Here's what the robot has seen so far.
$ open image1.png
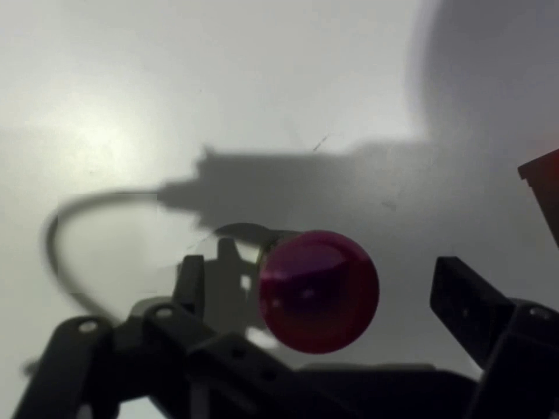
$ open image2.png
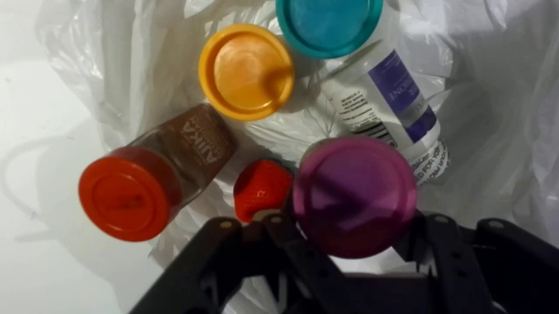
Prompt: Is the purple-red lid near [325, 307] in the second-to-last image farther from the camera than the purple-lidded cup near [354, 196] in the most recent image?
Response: yes

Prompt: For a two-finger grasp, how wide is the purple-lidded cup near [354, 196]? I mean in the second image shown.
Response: around 0.051 m

